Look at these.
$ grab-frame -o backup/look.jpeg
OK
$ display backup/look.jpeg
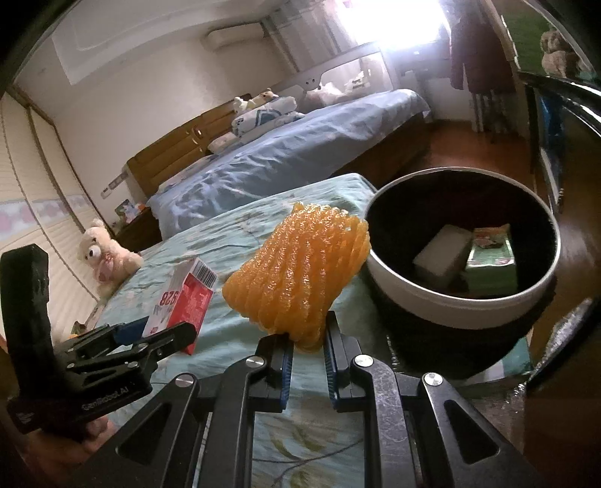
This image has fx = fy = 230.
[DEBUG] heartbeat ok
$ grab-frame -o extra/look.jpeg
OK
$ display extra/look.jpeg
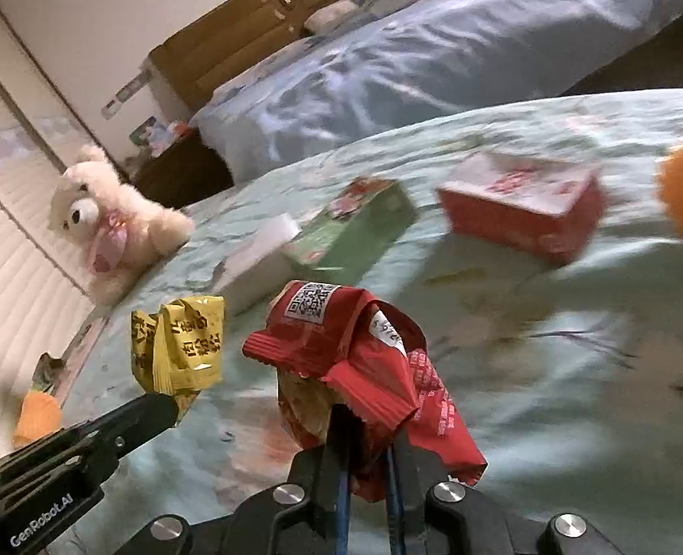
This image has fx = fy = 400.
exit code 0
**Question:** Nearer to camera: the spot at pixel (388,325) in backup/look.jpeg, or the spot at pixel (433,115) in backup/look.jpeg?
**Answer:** the spot at pixel (388,325) in backup/look.jpeg

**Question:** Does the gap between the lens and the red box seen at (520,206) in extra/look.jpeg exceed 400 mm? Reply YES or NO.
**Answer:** NO

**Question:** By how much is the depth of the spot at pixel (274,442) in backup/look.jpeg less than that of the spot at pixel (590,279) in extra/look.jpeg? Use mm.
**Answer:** 36 mm

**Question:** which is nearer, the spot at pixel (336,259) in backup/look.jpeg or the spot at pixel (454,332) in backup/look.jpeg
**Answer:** the spot at pixel (336,259) in backup/look.jpeg

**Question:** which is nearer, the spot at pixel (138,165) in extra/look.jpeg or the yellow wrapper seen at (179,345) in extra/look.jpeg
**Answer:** the yellow wrapper seen at (179,345) in extra/look.jpeg

